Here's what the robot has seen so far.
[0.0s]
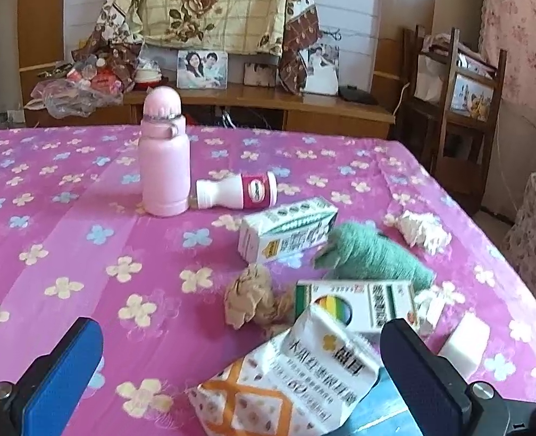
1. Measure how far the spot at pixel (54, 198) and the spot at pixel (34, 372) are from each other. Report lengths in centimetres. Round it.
Straight line: 47 centimetres.
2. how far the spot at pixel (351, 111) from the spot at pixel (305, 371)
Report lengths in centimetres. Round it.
143 centimetres or so.
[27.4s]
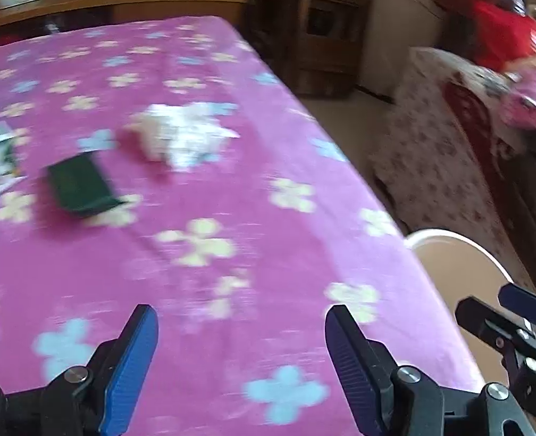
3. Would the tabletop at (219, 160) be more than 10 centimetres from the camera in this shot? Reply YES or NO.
YES
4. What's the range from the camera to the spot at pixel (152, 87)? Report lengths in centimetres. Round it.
36 centimetres, roughly.
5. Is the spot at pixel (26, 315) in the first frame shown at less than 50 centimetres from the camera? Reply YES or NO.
YES
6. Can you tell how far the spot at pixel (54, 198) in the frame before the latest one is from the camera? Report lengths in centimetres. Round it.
Approximately 44 centimetres.
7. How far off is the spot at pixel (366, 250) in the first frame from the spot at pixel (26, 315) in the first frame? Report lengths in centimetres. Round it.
About 32 centimetres, straight-line.
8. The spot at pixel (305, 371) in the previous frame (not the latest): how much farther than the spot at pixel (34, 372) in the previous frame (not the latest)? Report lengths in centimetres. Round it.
It's 14 centimetres deeper.
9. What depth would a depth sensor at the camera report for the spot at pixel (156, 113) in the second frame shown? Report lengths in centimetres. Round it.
Maybe 27 centimetres.
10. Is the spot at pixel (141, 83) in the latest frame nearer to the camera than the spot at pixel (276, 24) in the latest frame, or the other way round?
That would be the spot at pixel (141, 83) in the latest frame.
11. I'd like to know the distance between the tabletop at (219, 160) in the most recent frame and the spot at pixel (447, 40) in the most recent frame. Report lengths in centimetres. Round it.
It comes to 151 centimetres.
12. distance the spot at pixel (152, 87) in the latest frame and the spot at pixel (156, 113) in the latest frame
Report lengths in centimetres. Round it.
About 12 centimetres apart.
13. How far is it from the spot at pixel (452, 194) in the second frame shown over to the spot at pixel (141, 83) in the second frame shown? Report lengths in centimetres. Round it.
Straight line: 72 centimetres.
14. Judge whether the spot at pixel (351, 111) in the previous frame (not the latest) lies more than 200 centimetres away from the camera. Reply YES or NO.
NO
